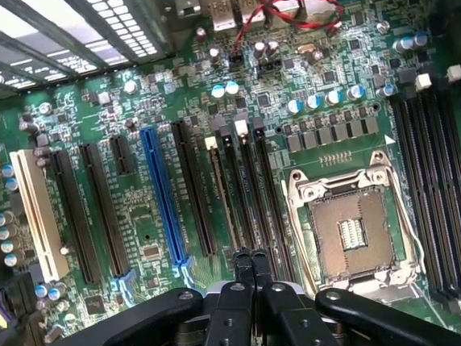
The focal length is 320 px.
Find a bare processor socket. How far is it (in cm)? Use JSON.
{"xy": [350, 235], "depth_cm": 21.4}
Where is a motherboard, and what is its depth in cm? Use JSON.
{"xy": [154, 218], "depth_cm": 21.4}
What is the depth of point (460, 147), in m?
0.210
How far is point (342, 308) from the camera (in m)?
0.096
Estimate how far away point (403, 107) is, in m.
0.205
